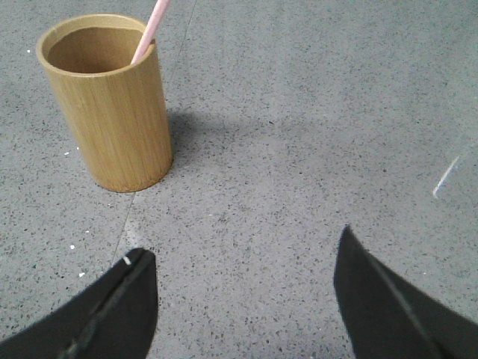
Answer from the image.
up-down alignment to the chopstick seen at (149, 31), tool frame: up by 7.1 cm
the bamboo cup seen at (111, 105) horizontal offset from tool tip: left by 9.3 cm
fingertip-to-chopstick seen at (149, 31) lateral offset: left by 6.5 cm
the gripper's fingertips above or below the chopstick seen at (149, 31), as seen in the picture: below
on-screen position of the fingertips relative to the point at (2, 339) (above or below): above
